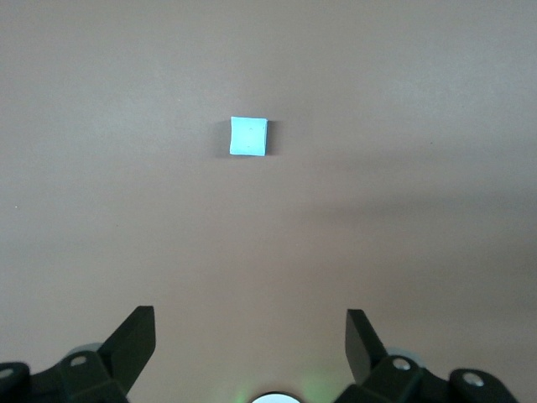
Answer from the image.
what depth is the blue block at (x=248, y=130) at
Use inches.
21.6

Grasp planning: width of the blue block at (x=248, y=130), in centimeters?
5.8

